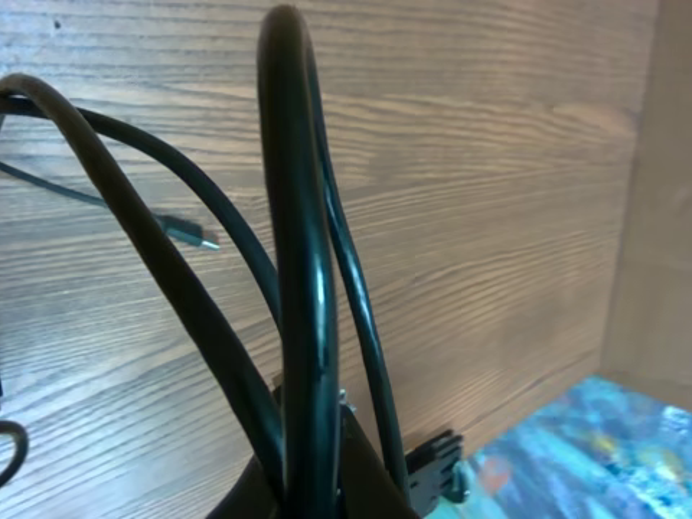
What distance separates the surface at (661, 397) from the camera, in inches? Digits only.
29.5
From the camera, how far is the surface at (482, 443), in inches? Digits only.
24.2
Estimate how far the surface at (661, 397) lies from the surface at (68, 365) in the physical scene. Give it in inches. Digits only.
32.5
Camera-wise, the surface at (43, 332) or the surface at (648, 281), which is closer?
surface at (43, 332)
The surface at (68, 365) is how far from the camera, in inches? Digits only.
10.7
